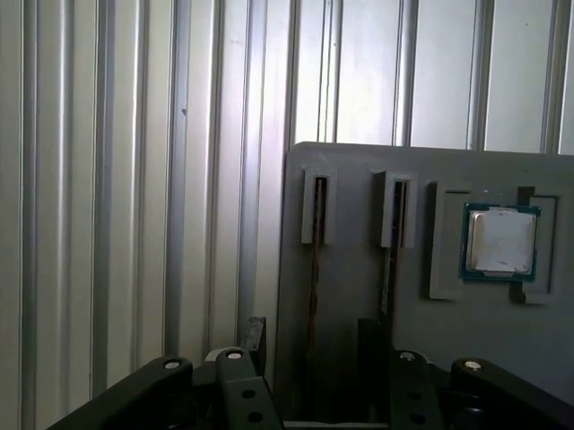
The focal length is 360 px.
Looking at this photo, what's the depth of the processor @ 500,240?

16.6 cm

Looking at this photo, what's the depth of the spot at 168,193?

18.4 cm

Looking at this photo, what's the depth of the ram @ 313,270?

17.8 cm

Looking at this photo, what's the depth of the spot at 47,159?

18.4 cm

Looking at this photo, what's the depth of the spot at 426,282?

18.0 cm

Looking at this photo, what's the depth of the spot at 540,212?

16.8 cm

